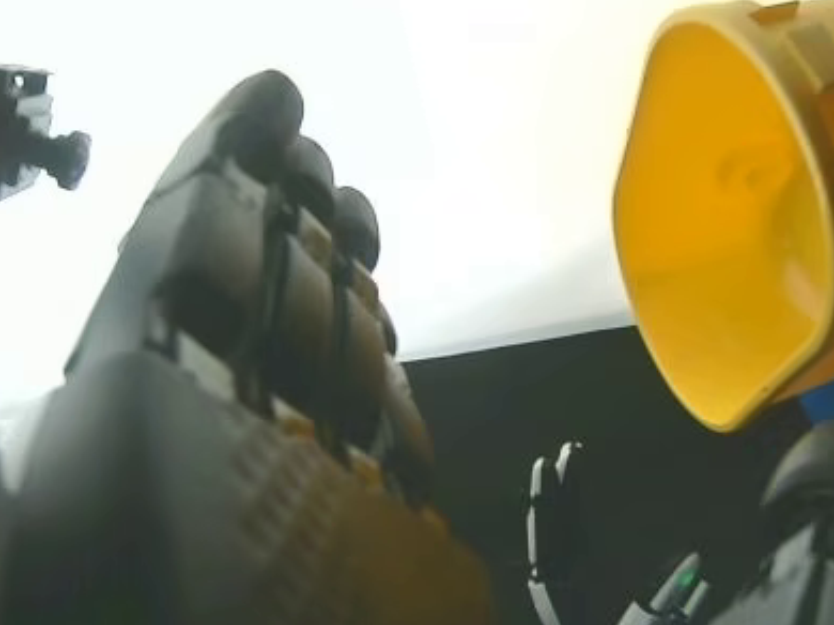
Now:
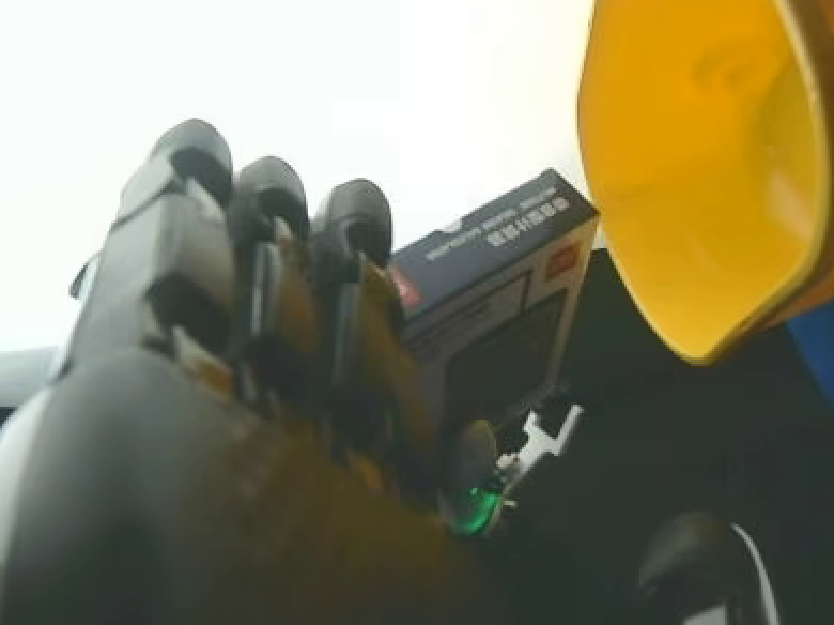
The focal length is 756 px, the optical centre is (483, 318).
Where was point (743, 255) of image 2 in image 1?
[761, 335]
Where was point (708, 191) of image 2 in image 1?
[731, 277]
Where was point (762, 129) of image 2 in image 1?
[779, 223]
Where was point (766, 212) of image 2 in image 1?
[783, 297]
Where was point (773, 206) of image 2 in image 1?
[788, 292]
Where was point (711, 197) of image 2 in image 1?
[733, 283]
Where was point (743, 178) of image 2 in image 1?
[762, 267]
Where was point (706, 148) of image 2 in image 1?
[729, 239]
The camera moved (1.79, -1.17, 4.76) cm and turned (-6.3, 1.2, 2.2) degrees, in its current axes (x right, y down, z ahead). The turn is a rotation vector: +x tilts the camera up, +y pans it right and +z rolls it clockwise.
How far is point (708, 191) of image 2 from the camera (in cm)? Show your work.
In image 1: (731, 277)
Lens distortion: small
Corrected for the turn = (731, 277) rotated by (6.3, -1.2, -2.2) degrees = (713, 184)
Disparity in y = 184 - 191 = -7 px, too small to triangulate
Depth: about 43.0 cm
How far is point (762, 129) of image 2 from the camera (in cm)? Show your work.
In image 1: (779, 223)
Lens distortion: small
Corrected for the turn = (779, 223) rotated by (6.3, -1.2, -2.2) degrees = (761, 127)
Disparity in y = 127 - 129 = -2 px, too small to triangulate
Depth: about 40.7 cm
